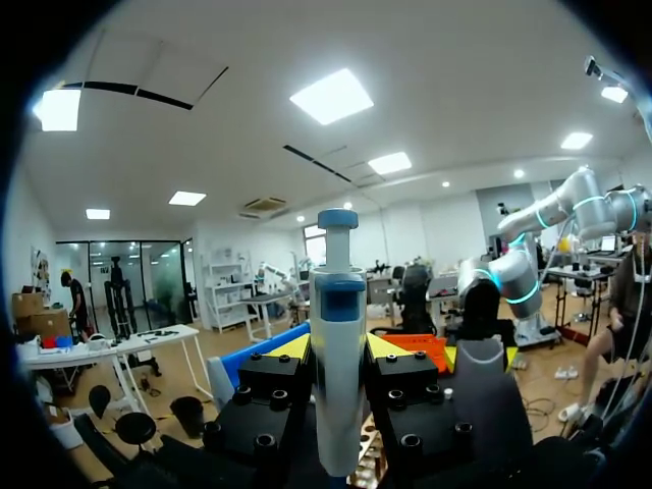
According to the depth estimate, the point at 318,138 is 2.3 metres from the camera.
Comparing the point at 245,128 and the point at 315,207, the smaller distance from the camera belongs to the point at 245,128.
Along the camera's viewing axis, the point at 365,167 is 3.3 metres out.
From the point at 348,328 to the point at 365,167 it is 3.6 metres.
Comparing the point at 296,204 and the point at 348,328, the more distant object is the point at 296,204.
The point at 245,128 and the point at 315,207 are 3.0 metres apart.
